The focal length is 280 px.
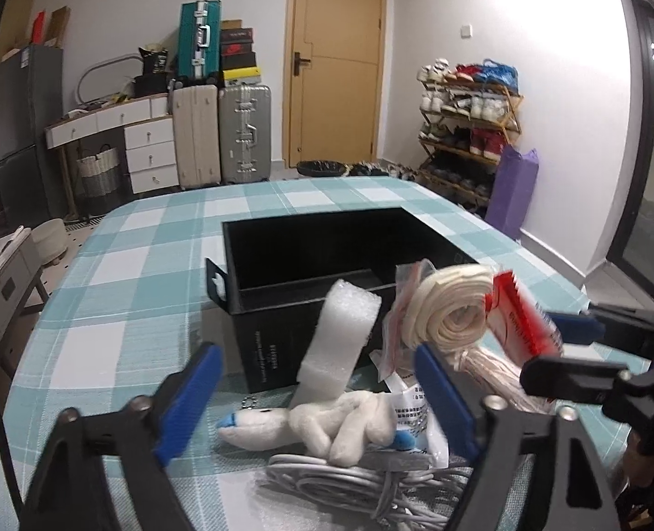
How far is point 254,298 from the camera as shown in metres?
0.252

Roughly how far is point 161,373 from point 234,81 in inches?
75.97

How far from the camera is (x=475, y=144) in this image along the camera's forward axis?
131.9cm

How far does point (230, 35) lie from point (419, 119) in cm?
158.3

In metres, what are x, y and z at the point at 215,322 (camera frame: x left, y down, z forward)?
(0.095, 0.048, 0.225)

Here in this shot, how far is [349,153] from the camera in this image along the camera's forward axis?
2.538 meters

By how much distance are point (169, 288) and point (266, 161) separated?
5.715 ft

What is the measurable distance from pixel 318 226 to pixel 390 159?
2537mm

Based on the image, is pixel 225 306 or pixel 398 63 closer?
pixel 225 306

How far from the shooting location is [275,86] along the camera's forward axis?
6.375ft

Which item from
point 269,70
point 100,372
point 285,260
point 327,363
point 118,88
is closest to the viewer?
point 327,363

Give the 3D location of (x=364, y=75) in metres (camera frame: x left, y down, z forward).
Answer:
(-0.346, -1.718, 2.129)

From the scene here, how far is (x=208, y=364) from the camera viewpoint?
0.091 m

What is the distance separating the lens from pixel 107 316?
0.209 metres

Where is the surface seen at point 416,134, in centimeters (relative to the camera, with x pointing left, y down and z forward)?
(-74.5, -108.7, 209.2)

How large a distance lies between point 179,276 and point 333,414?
9.20 inches

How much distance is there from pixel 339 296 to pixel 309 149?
8.145 feet

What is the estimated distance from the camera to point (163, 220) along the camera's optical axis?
0.397 m

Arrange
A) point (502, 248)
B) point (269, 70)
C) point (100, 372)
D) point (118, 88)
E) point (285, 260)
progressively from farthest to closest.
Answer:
point (269, 70)
point (118, 88)
point (502, 248)
point (285, 260)
point (100, 372)

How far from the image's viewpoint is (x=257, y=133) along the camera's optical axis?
167.5 cm

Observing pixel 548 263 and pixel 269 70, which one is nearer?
pixel 548 263

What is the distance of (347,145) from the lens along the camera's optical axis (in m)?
2.477

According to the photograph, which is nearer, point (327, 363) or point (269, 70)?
point (327, 363)
